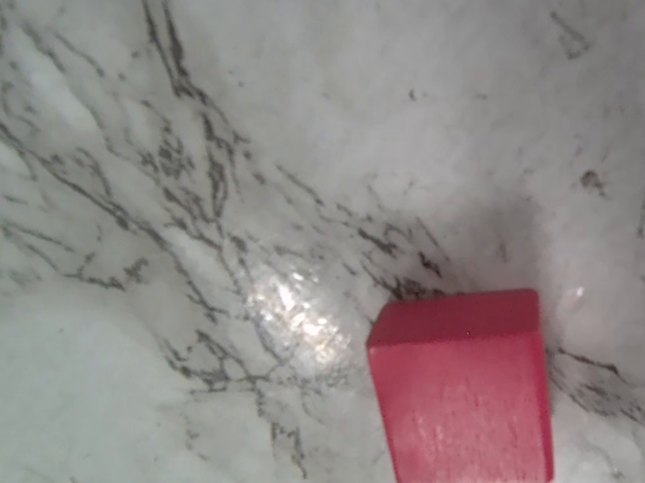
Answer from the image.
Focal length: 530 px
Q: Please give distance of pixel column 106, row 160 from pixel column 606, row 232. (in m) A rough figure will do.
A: 0.09 meters
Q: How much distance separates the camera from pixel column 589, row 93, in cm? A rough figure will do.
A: 8 centimeters
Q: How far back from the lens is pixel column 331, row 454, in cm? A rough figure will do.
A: 12 centimeters
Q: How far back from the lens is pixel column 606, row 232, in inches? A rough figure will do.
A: 3 inches
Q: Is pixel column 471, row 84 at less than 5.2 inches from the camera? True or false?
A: True
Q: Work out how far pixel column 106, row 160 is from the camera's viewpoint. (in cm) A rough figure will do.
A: 11 centimeters
